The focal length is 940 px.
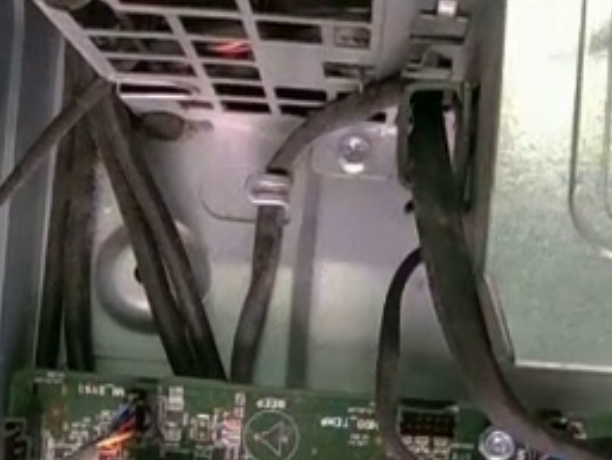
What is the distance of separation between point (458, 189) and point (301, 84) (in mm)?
62

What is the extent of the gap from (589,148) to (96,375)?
12.7cm

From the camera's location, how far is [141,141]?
0.772 ft

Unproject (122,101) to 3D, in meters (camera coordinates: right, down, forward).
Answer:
(-0.042, -0.029, 0.222)

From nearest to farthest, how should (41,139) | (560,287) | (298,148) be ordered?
(560,287) → (41,139) → (298,148)

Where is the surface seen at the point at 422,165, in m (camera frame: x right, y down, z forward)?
(0.018, -0.010, 0.146)

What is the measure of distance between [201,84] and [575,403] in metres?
0.112

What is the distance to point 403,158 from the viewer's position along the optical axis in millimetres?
158

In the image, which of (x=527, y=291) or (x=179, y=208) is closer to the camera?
(x=527, y=291)

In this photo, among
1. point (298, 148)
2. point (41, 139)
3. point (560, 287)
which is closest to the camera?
point (560, 287)

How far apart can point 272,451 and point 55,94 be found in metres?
0.097

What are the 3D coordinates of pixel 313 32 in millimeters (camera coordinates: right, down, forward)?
(1, -33, 165)

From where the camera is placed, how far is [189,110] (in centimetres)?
22.5

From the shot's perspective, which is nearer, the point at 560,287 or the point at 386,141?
the point at 560,287

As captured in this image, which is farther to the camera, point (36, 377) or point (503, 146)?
point (36, 377)

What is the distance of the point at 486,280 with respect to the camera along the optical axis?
13.0 cm

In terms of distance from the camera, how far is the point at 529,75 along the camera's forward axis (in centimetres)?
13.2

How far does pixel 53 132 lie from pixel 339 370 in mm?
84

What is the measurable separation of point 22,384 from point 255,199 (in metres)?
0.069

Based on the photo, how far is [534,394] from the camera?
218mm

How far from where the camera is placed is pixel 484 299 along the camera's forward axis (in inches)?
5.27

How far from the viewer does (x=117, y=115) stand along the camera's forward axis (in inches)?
8.71

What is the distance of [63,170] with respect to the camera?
23.2 centimetres
